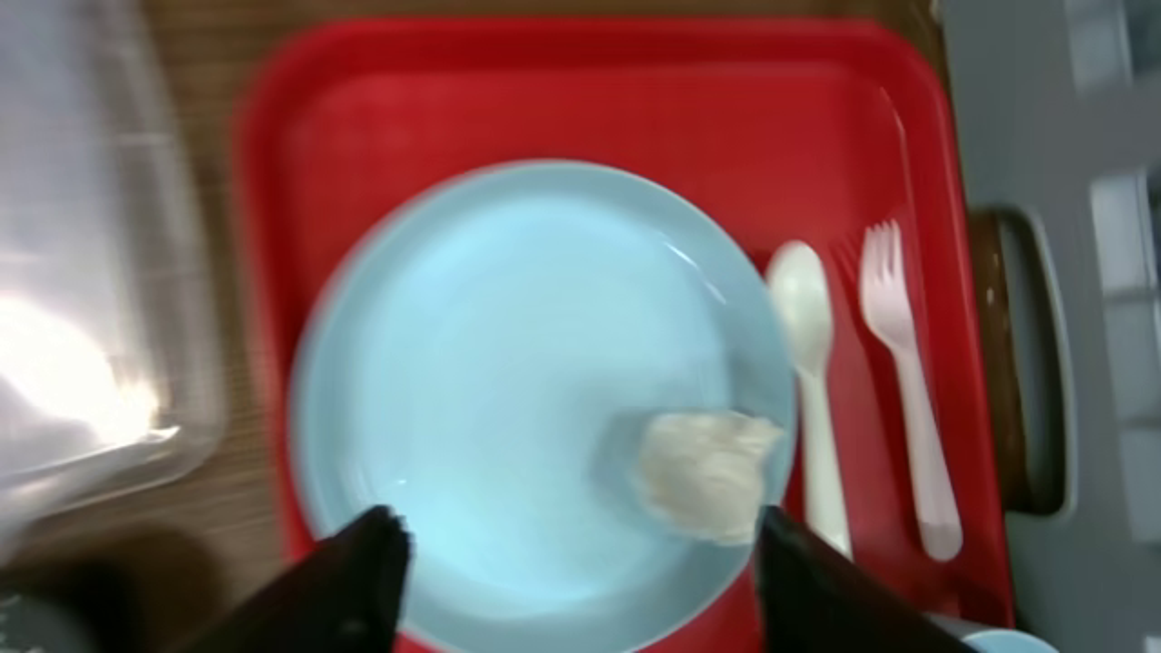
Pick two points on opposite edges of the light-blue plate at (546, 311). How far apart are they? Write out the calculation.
Actual span ≈ 18.9 cm
Edges: (292, 407), (793, 407)
Span in the image = 793 − 292 = 501 px
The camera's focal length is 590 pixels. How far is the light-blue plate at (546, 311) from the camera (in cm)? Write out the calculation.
Distance from the camera = focal length × actual span ÷ span in the image = 590 × 18.9 ÷ 501 = 22.3 cm
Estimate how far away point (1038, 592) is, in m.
0.283
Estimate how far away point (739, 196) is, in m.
0.258
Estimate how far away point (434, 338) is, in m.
0.222
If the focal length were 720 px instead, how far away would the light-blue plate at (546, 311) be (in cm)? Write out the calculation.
Distance from the camera = focal length × actual span ÷ span in the image = 720 × 18.9 ÷ 501 = 27.2 cm
